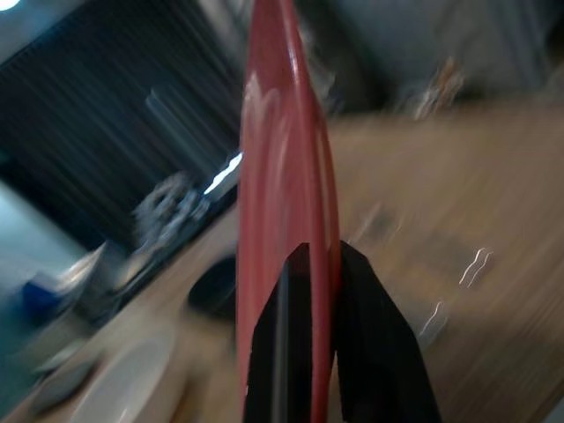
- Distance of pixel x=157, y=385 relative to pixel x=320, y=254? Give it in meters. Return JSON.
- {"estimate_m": 0.347}
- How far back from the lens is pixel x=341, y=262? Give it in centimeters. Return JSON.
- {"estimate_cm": 8.3}
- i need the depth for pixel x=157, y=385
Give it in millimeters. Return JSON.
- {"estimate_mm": 348}
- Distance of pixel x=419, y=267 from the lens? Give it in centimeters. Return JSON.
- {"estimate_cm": 32.7}
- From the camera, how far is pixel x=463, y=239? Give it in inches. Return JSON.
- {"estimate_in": 12.6}
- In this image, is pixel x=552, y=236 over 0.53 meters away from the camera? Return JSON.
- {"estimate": false}
